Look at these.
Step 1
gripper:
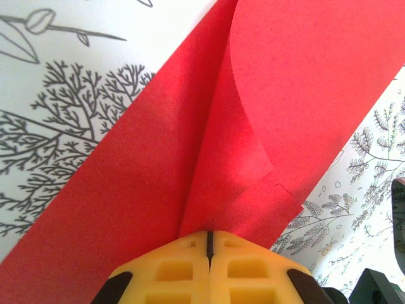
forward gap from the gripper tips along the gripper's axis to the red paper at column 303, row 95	0.028 m
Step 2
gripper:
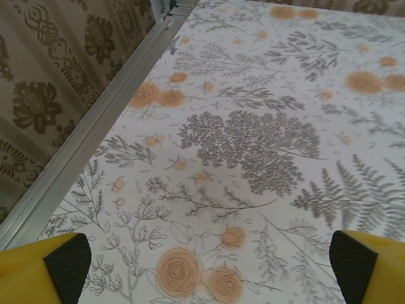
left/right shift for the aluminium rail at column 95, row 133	left 0.142 m
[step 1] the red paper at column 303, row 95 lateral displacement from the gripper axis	right 0.037 m
